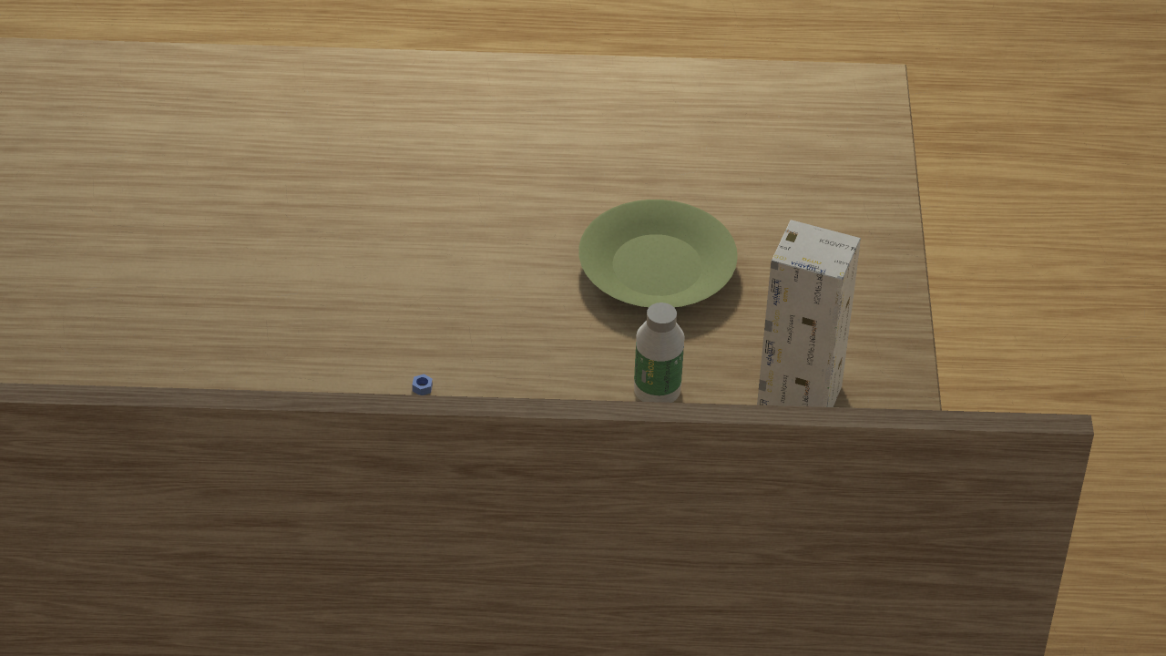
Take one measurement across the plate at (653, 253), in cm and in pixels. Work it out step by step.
Physical size ≈ 17.0 cm
Edge pixels: (578, 253), (736, 253)
Apparent size = 736 - 578 = 158 px
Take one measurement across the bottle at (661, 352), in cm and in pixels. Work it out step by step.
Physical size ≈ 4.7 cm
Edge pixels: (636, 351), (682, 353)
Apparent size = √((682 - 636)² + (353 - 351)²) = 46 px
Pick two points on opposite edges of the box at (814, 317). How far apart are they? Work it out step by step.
Physical size ≈ 8.4 cm
Edge pixels: (766, 311), (849, 322)
Apparent size = √((849 - 766)² + (322 - 311)²) = 84 px
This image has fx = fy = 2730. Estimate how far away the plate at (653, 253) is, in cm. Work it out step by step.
Distance from the camera = focal length × physical size / apparent size = 2730 × 17.0 / 158 = 293.7 cm
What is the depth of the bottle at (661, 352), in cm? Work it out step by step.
Distance from the camera = focal length × physical size / apparent size = 2730 × 4.7 / 46 = 278.9 cm
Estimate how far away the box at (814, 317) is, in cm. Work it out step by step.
Distance from the camera = focal length × physical size / apparent size = 2730 × 8.4 / 84 = 273.0 cm
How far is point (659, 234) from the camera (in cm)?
298.3
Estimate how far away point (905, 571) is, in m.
2.155
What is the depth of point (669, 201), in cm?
299.4
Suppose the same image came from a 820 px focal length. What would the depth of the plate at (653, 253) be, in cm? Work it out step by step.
Distance from the camera = focal length × physical size / apparent size = 820 × 17.0 / 158 = 88.2 cm
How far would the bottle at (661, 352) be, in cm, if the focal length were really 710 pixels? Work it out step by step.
Distance from the camera = focal length × physical size / apparent size = 710 × 4.7 / 46 = 72.5 cm
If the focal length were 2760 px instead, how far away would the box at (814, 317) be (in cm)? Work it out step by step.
Distance from the camera = focal length × physical size / apparent size = 2760 × 8.4 / 84 = 276.0 cm
